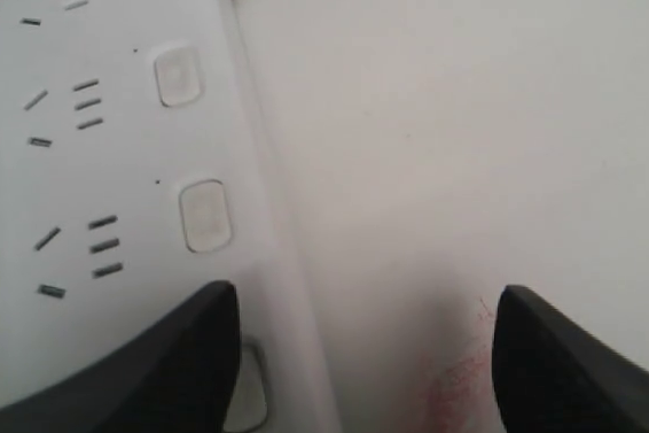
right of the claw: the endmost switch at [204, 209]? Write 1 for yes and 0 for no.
0

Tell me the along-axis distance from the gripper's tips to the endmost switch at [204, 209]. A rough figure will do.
3 centimetres or so.

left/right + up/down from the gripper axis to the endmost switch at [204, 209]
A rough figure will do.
It's 4 centimetres to the left and 2 centimetres up.

